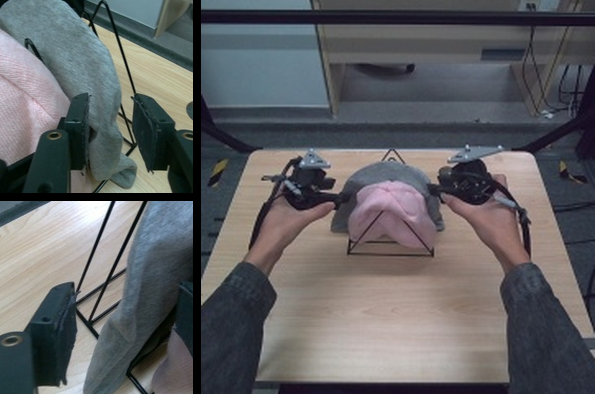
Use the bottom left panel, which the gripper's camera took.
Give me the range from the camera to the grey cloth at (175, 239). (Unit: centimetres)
Roughly 10.4 centimetres
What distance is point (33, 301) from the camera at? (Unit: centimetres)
Roughly 27.3 centimetres
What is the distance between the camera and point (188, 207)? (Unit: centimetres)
Roughly 9.8 centimetres
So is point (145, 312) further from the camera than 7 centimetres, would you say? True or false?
True
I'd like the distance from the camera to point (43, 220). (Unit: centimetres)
Roughly 34.4 centimetres
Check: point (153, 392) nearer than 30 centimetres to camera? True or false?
True
